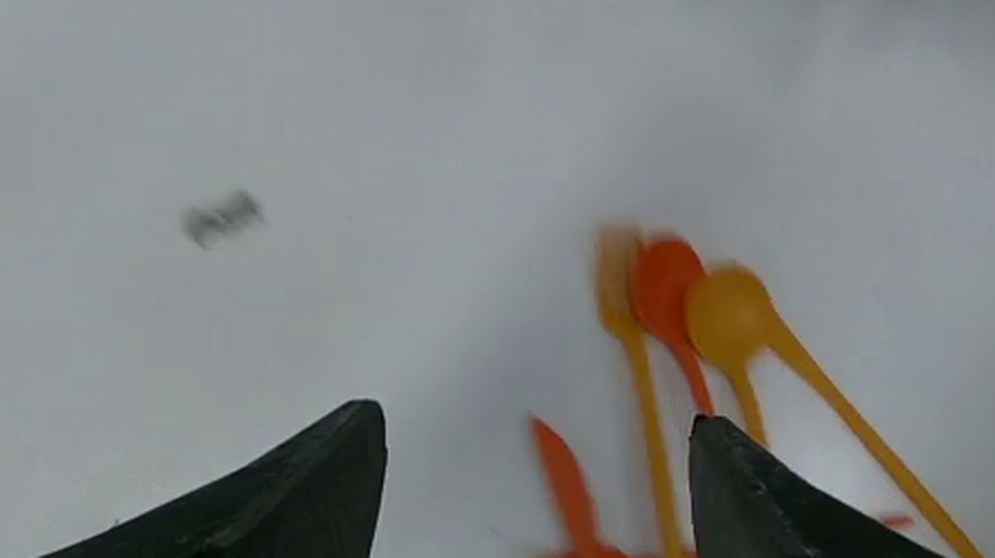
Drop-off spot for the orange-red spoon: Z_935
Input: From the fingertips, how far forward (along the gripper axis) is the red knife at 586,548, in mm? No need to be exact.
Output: approx. 72 mm
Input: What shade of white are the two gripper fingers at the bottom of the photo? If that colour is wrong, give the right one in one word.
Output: Black
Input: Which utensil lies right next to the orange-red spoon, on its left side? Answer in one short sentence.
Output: A fork lies right next to the orange-red spoon on its left.
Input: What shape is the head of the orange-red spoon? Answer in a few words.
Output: A rounded oval
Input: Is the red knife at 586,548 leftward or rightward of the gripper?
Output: right
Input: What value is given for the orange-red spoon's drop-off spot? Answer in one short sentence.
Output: The drop-off spot for the orange-red spoon is Z_935.
